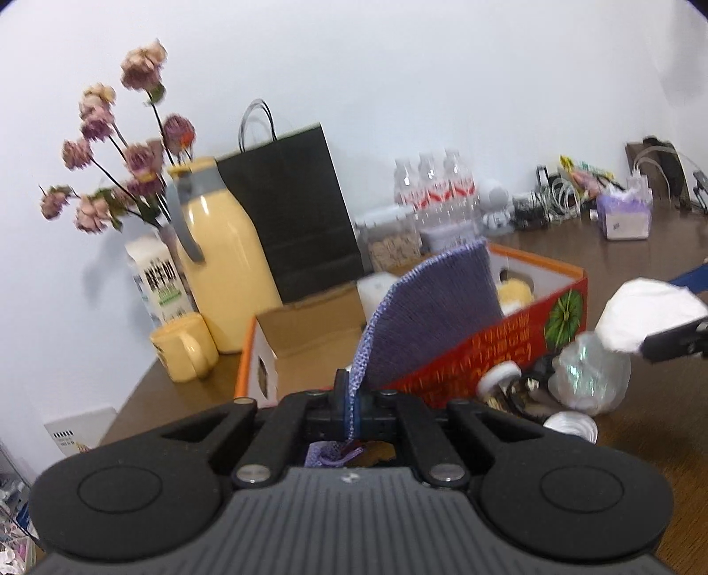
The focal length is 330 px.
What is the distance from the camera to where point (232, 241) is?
486mm

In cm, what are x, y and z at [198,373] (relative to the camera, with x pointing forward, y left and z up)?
(43.2, 22.1, -11.2)

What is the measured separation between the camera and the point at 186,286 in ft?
1.945

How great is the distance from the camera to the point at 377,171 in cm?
72.8

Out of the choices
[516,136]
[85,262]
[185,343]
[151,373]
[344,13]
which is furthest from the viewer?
[516,136]

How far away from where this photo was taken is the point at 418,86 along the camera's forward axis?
0.680 m

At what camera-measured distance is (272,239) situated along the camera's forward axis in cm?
62.7

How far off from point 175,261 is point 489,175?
2.521ft

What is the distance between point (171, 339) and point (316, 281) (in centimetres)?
30.6

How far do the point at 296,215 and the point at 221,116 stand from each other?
1.043ft

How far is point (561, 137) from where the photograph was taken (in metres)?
0.768

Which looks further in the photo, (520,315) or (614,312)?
(520,315)

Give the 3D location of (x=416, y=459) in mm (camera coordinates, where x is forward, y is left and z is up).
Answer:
(65, -14, -36)

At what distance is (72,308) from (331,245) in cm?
75.4

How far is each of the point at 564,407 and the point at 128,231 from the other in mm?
876

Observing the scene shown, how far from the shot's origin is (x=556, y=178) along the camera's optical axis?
0.743 metres

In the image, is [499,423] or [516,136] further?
[516,136]

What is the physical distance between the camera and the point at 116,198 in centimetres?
52.1

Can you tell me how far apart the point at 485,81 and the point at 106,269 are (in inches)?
43.39

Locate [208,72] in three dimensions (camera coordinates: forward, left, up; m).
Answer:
(0.593, 0.337, 0.521)

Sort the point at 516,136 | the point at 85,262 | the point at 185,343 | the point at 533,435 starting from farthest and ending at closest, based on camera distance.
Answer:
the point at 516,136 → the point at 85,262 → the point at 185,343 → the point at 533,435

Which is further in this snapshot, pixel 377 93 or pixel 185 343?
pixel 377 93

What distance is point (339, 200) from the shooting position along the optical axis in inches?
24.27
